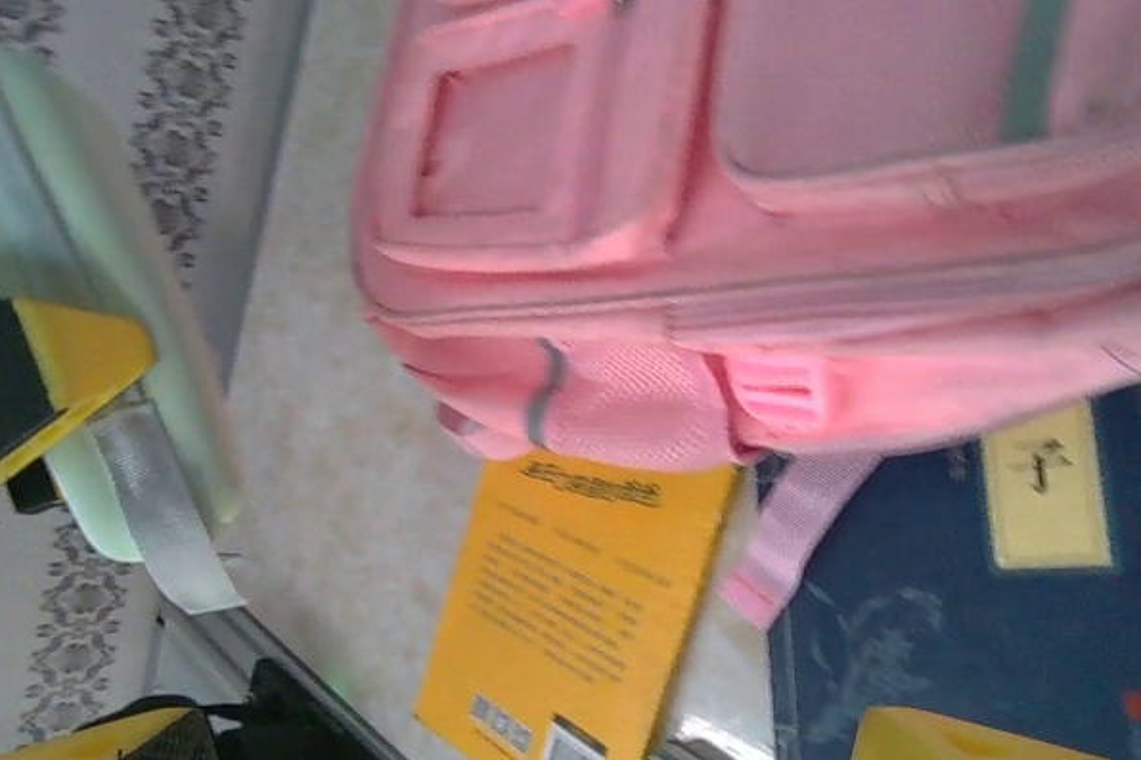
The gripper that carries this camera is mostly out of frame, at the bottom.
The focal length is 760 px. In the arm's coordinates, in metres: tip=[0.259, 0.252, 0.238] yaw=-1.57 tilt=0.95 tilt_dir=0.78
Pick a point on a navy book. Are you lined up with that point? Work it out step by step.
Navy book: pixel (935, 611)
Where the gripper would land, going straight down: (982, 645)
Error right in the image: about -0.014 m
Error up in the image: about 0.011 m
Image right, in the arm's axes = (cos(yaw), sin(yaw)) = (cos(-1.57), sin(-1.57)) = (0.001, -1.000)
Image up, in the arm's axes = (-sin(yaw), cos(yaw)) = (1.000, 0.001)
Move = error right * image right + error up * image up = -0.014 * (0.001, -1.000) + 0.011 * (1.000, 0.001) = (0.011, 0.014) m
New position = tip + move = (0.259, 0.252) + (0.011, 0.014) = (0.270, 0.266) m
Length of the move = sqrt(0.011^2 + 0.014^2) = 0.018 m
Lined up (within 0.02 m)? 0.018 < 0.02, so yes
